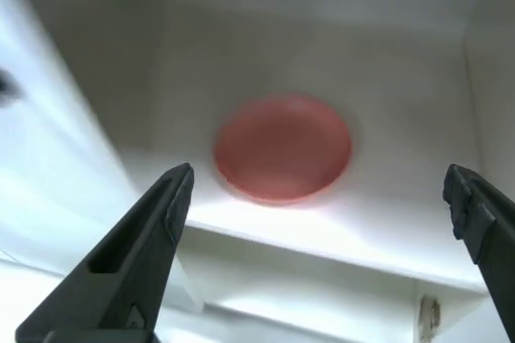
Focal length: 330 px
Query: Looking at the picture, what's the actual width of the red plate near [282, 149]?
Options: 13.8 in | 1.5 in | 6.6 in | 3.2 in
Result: 6.6 in
